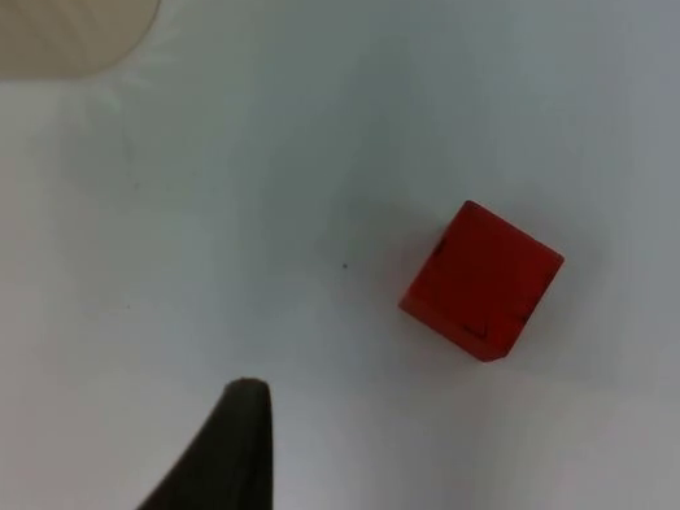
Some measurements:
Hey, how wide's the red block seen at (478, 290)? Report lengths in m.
~0.047 m.
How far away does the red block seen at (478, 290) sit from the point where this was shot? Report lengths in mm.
~336 mm.
